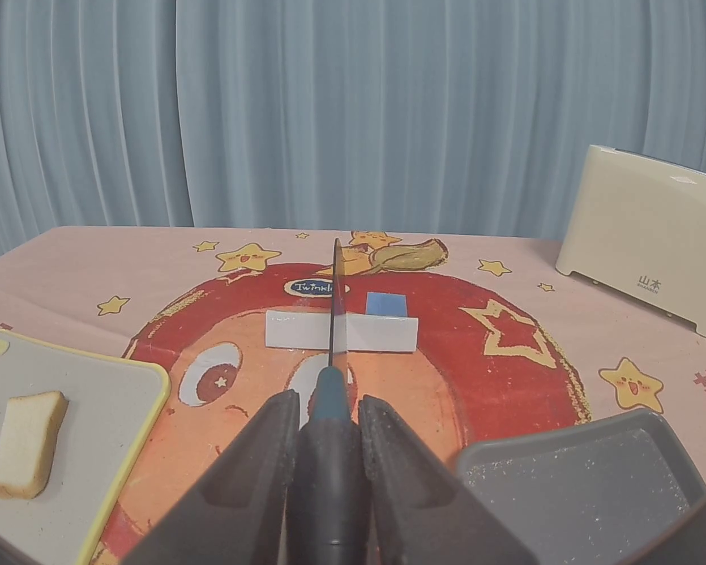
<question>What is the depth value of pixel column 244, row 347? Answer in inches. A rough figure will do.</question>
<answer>The depth is 9 inches.</answer>
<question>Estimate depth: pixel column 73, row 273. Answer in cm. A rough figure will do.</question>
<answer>The camera is 30 centimetres from pixel column 73, row 273.</answer>
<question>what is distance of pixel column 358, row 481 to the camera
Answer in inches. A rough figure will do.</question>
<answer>Estimated at 3 inches.</answer>
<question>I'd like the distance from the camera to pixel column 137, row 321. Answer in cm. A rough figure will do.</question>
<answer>The camera is 24 centimetres from pixel column 137, row 321.</answer>
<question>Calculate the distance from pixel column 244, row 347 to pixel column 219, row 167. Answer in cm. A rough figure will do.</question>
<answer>approx 84 centimetres</answer>
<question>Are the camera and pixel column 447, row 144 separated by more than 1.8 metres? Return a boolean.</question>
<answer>false</answer>
